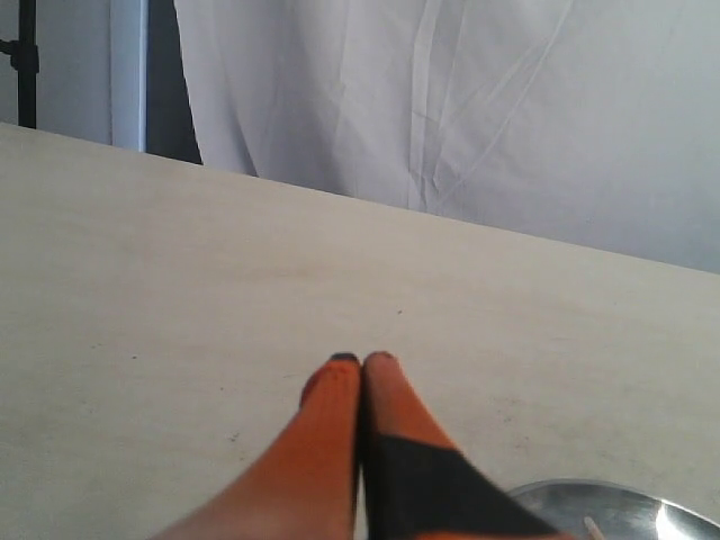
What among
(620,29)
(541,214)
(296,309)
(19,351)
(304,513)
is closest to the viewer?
(304,513)

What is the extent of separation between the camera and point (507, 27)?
0.707 meters

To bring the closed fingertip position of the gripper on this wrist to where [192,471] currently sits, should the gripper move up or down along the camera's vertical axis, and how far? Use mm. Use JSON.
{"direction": "down", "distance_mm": 93}

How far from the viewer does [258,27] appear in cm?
73.5

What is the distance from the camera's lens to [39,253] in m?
0.450

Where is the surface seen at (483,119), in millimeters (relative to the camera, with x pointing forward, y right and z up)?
(770, 174, 173)

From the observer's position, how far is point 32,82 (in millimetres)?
715

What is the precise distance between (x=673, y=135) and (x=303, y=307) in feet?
1.952

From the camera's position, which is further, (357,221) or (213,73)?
(213,73)

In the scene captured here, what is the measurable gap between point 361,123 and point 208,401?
511 millimetres

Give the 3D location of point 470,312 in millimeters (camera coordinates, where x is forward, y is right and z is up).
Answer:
(514, 105, -62)

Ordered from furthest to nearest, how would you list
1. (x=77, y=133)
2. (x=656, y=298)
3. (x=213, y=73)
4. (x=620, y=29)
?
(x=77, y=133) > (x=213, y=73) > (x=620, y=29) > (x=656, y=298)

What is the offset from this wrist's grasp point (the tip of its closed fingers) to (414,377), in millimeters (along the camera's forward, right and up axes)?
(297, 41, -68)

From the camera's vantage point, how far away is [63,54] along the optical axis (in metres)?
0.870

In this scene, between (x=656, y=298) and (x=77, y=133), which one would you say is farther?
(x=77, y=133)

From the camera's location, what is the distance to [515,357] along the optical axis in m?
0.468

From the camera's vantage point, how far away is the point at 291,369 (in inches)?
15.53

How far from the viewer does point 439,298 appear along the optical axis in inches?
20.54

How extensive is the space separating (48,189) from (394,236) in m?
0.351

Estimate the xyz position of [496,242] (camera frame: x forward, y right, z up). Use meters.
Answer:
(0.663, 0.166, 0.003)

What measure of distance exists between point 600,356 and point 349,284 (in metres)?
0.232

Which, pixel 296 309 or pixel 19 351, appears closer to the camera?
pixel 19 351

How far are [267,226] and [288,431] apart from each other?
498mm

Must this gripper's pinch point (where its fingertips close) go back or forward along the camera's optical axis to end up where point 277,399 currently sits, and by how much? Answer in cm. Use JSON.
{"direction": "forward", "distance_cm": 24.6}

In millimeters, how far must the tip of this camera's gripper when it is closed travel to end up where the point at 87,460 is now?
247

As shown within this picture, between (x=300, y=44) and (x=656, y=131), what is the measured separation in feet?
1.616

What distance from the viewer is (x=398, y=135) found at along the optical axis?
30.90 inches
